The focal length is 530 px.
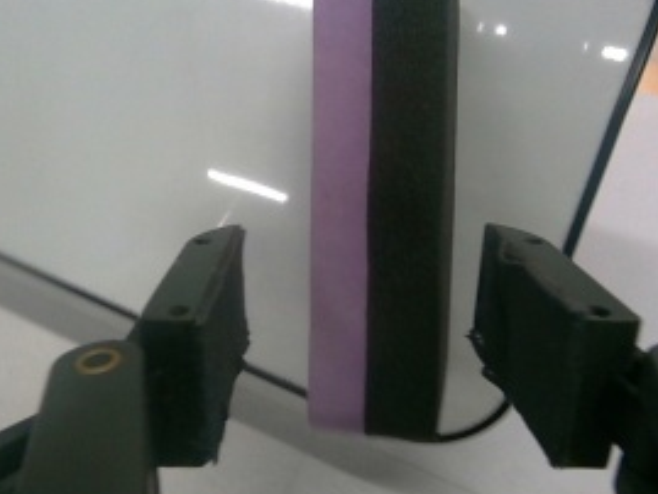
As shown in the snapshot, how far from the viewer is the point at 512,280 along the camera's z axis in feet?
0.299

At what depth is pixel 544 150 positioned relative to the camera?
0.473 feet

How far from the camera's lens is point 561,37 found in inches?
5.55

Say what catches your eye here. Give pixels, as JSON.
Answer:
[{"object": "eraser", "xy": [382, 189]}]

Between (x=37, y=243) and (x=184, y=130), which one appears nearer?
(x=184, y=130)

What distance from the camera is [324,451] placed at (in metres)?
0.182

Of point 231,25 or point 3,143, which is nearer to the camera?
point 231,25

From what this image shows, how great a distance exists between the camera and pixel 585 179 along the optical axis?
14.2 cm

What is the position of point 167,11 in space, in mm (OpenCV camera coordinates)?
(-53, -78, 172)

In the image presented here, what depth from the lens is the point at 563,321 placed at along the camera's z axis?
0.076m

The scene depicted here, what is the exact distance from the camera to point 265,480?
17.5 centimetres

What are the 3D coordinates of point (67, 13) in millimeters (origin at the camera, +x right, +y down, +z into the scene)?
(-93, -83, 183)

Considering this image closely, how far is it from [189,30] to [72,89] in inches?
1.97

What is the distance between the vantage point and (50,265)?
0.192 metres

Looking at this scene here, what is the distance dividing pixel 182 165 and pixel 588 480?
171 mm

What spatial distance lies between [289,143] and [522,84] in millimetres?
68

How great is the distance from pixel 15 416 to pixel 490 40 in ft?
0.649
